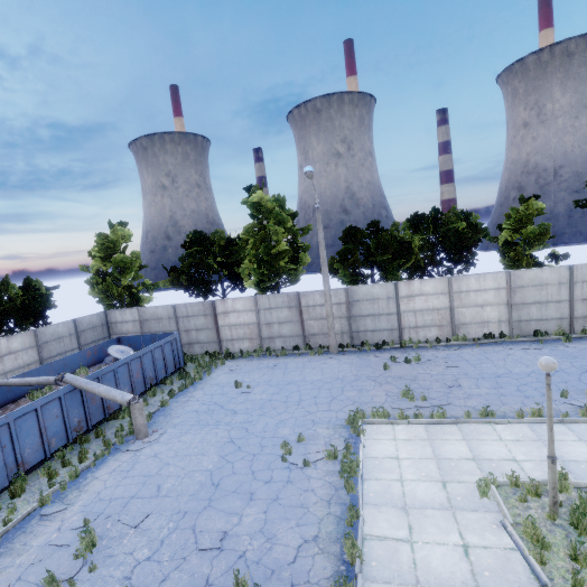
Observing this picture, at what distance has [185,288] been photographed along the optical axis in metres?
29.3

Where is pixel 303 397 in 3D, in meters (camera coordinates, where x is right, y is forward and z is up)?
(0.37, 15.50, -4.51)

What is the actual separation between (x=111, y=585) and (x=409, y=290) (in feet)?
61.0

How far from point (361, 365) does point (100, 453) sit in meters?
12.2

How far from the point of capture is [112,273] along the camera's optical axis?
27336 millimetres

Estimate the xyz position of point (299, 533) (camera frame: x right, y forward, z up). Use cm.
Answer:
(12, 802, -539)

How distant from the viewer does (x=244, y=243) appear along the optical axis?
80.3ft

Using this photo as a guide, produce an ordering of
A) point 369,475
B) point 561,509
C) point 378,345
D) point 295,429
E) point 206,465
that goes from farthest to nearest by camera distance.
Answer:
point 378,345 → point 295,429 → point 206,465 → point 369,475 → point 561,509

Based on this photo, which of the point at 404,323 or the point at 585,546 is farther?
the point at 404,323

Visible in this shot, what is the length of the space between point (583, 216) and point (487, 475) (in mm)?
93588

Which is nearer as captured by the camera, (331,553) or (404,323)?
(331,553)

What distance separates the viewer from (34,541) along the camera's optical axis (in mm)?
8516

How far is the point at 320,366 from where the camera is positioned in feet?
63.0

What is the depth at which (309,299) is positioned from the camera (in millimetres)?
22229

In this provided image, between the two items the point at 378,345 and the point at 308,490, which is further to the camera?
the point at 378,345

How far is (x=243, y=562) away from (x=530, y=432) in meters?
9.02

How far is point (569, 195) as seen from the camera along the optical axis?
82.1 m

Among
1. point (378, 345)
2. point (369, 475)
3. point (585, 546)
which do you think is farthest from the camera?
point (378, 345)

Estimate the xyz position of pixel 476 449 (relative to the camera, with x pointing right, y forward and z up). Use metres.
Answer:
(5.20, 10.50, -4.49)

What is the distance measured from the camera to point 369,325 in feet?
72.1

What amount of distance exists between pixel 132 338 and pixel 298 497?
16663 mm

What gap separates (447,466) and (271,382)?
940 cm

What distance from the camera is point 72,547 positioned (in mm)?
8138
